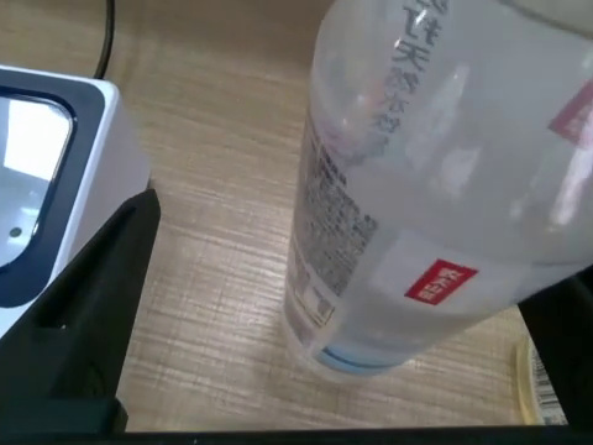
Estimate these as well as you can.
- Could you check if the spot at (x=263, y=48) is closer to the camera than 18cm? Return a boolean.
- False
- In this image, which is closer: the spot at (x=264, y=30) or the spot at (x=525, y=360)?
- The spot at (x=525, y=360)
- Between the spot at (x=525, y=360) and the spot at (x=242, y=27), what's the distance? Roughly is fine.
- 27cm
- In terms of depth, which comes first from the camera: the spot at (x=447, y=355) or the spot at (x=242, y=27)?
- The spot at (x=447, y=355)
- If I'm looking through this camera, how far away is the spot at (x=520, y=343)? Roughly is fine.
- 21cm
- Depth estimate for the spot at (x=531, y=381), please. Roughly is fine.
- 19cm
